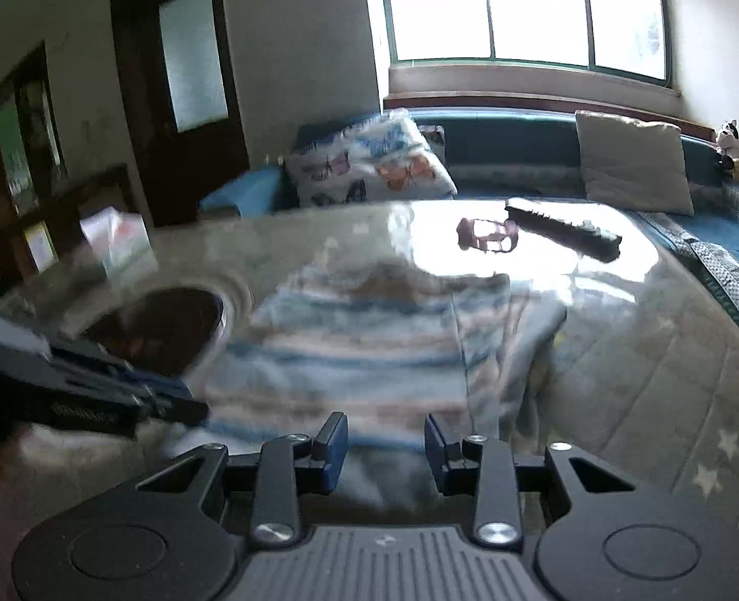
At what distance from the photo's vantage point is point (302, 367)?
245 millimetres

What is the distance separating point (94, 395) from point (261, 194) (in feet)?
4.83

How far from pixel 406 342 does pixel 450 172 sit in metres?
1.70

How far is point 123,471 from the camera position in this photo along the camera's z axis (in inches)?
8.03

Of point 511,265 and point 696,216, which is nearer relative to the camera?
point 511,265

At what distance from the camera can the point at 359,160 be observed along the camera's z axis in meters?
1.54

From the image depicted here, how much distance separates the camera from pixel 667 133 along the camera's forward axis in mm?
1317

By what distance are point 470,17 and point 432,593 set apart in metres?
2.88

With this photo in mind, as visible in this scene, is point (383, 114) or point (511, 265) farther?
point (383, 114)

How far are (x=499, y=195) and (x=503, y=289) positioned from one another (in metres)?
1.52

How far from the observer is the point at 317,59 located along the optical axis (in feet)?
5.67

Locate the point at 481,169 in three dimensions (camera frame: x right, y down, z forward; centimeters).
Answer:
(53.8, -64.5, 174.2)

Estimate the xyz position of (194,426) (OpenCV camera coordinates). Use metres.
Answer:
(-0.111, 0.077, 0.212)

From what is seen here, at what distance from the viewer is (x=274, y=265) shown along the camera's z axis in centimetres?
44.6

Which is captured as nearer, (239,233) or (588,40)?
(239,233)

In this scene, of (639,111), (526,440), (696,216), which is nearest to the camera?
(526,440)

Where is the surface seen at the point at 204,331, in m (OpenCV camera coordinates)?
(-0.160, 0.028, 0.345)

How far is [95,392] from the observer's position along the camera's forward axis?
14.0 centimetres

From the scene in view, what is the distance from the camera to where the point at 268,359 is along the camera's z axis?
257mm

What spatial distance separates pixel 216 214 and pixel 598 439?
141.8cm

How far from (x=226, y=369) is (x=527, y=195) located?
167.7 cm

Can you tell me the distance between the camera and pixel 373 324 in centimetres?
27.8

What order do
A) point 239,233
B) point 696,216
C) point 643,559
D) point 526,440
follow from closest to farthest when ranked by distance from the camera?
point 643,559, point 526,440, point 239,233, point 696,216
